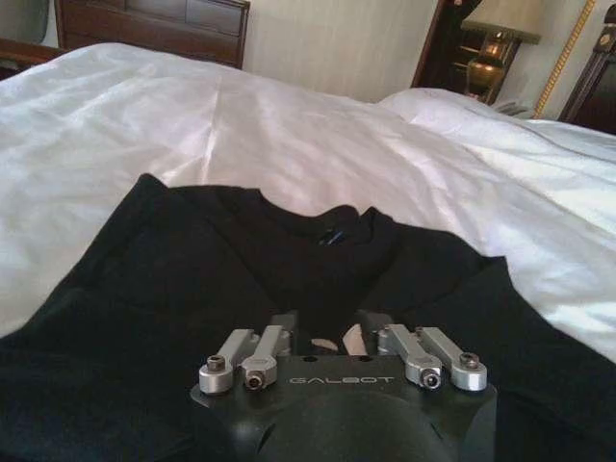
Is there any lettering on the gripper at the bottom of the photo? Yes, the gripper has the word "GALBOT" on it.
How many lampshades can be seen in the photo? Just one
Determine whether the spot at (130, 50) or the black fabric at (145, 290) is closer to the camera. the black fabric at (145, 290)
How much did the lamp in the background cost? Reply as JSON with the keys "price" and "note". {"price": null, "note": "The photo can't show what the lamp cost, so I can't tell."}
